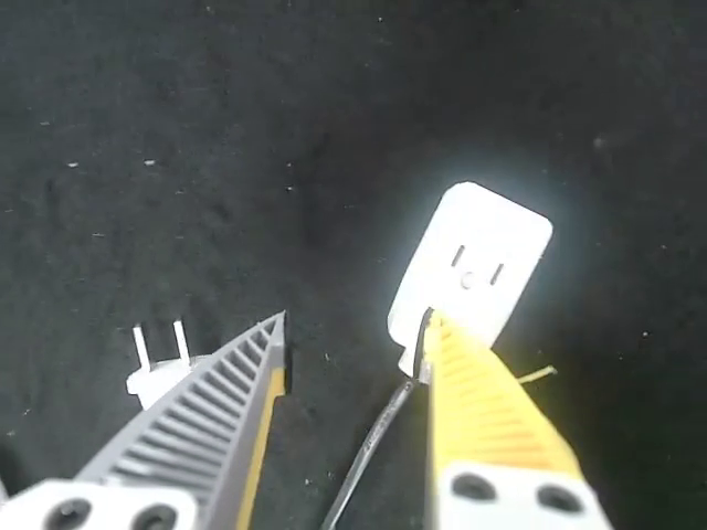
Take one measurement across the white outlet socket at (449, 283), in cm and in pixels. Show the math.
Actual size ≈ 3.6 cm
Edge pixels: (409, 263), (511, 314)
Size in pixels = √((511 - 409)² + (314 - 263)²) = 114 px
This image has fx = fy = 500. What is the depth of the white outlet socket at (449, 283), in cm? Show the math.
Depth = focal length × actual size / size in pixels = 500 × 3.6 / 114 = 15.8 cm
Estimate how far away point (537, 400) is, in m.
0.161
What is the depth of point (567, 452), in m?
0.084
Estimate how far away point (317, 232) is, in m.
0.165
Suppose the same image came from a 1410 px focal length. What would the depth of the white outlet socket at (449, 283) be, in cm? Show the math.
Depth = focal length × actual size / size in pixels = 1410 × 3.6 / 114 = 44.5 cm
